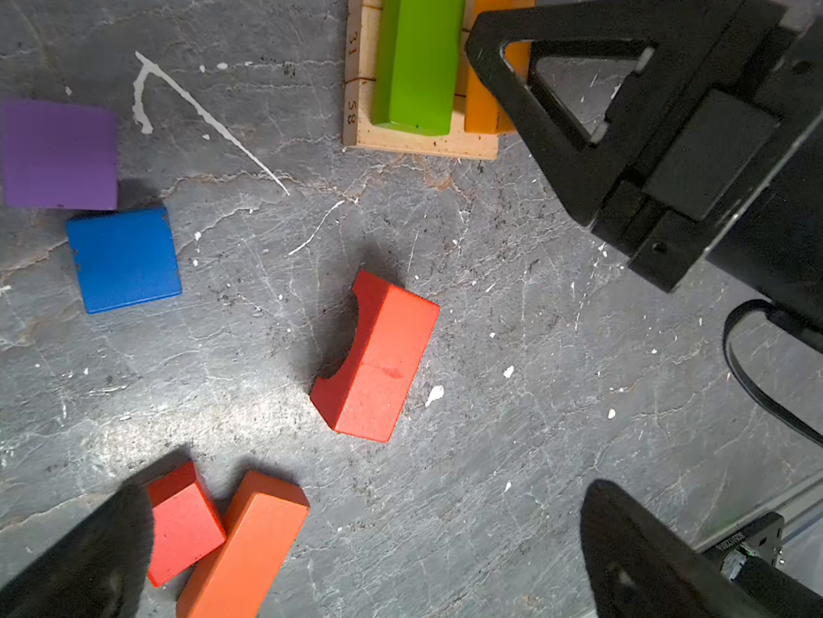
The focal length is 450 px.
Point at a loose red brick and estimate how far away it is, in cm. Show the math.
Location: (377, 364)
Edge pixels: (343, 433), (402, 288)
Size in pixels = sqrt((402 - 343)^2 + (433 - 288)^2) = 157 px
Real size: about 6.0 cm
Distance from the camera = focal length * real size / size in pixels = 450 * 6.0 / 157 = 17.2 cm
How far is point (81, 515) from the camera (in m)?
0.17
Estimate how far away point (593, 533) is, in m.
0.09
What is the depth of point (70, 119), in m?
0.14
